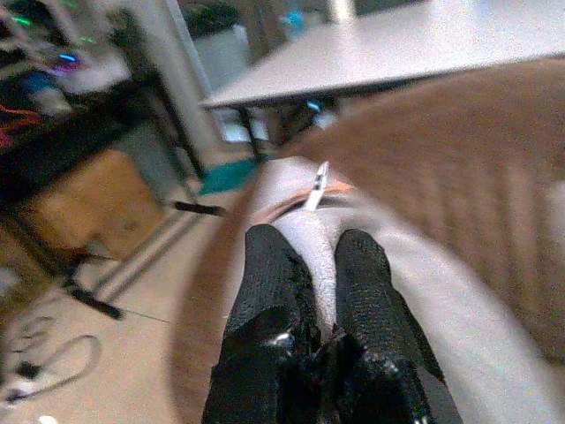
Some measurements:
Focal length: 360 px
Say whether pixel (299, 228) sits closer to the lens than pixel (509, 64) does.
yep
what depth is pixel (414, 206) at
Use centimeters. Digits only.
46.3
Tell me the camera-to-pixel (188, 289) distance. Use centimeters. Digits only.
44.7
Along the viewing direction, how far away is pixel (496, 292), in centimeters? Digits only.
46.1
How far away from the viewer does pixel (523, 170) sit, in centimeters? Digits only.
42.5
